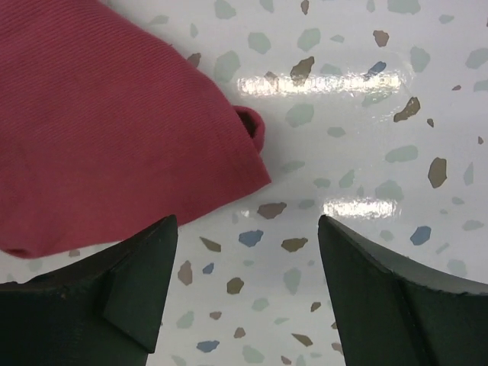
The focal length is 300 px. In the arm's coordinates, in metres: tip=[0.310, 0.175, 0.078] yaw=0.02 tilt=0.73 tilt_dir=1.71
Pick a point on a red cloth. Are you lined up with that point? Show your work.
Red cloth: pixel (120, 139)
Where the gripper would land if lowered vertically: (258, 198)
Gap right in the image ~ -0.083 m
Gap up in the image ~ 0.043 m
Image right, in the arm's axes = (cos(yaw), sin(yaw)) = (cos(0.02), sin(0.02)) = (1.000, 0.020)
Image up, in the arm's axes = (-sin(yaw), cos(yaw)) = (-0.020, 1.000)
Move = gap right * image right + gap up * image up = -0.083 * (1.000, 0.020) + 0.043 * (-0.020, 1.000) = (-0.084, 0.041) m
New position = tip + move = (0.310, 0.175) + (-0.084, 0.041) = (0.226, 0.216) m
Length of the move = sqrt((-0.084)**2 + 0.041**2) = 0.093 m
Lined up (within 0.02 m)? 0.093 >= 0.02, so no
